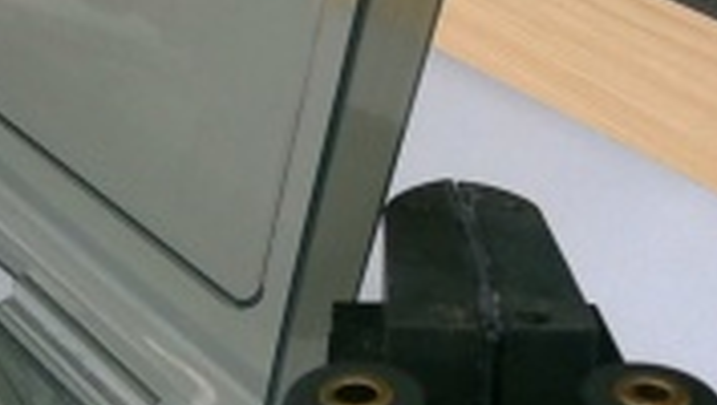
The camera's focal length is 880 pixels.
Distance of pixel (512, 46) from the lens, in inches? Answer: That's 10.8 inches.
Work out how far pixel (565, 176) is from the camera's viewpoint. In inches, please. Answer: The depth is 7.9 inches.
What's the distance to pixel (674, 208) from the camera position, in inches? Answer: 7.5 inches, roughly.
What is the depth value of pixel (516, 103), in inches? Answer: 8.5 inches, roughly.
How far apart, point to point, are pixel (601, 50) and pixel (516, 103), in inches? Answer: Straight line: 2.8 inches.
